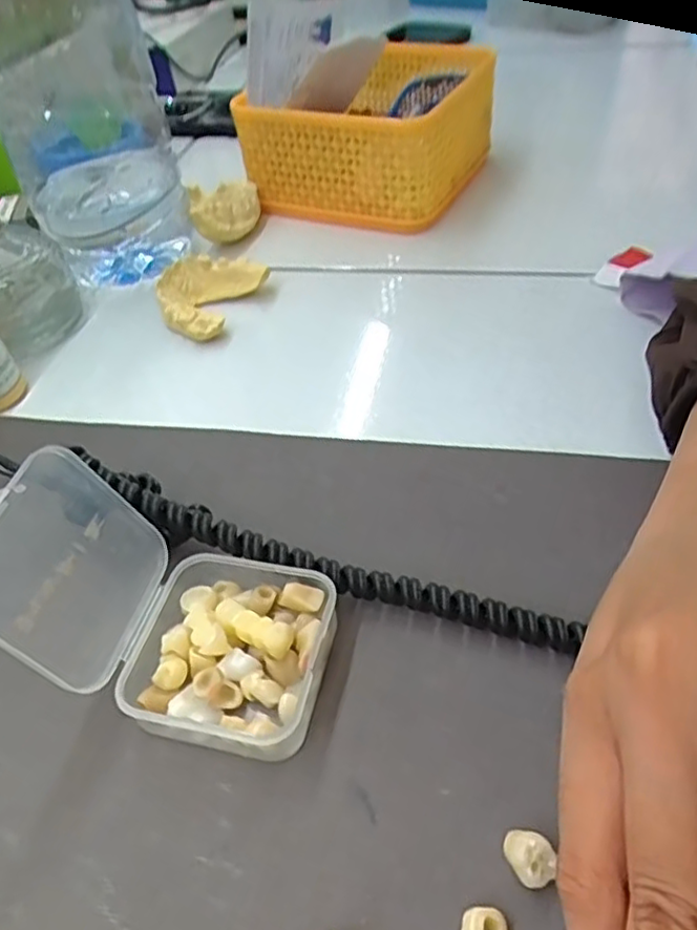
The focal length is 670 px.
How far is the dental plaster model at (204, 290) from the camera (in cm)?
35.1
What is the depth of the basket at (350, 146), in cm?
43.1
